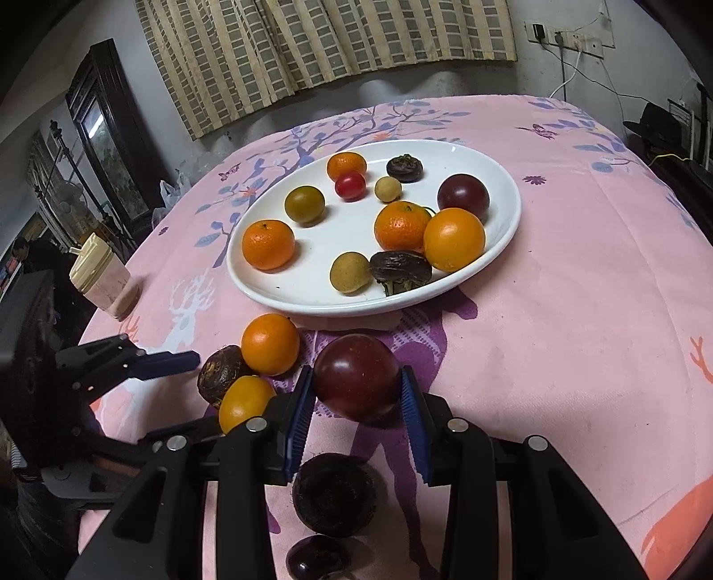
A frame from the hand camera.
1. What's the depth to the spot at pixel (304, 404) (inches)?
3.7
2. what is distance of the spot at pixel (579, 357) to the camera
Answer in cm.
11.3
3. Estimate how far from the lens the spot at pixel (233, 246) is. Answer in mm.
223
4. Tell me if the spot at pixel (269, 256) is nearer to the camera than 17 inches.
Yes
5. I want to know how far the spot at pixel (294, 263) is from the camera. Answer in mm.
226
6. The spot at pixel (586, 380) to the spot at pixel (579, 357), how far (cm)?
1.4
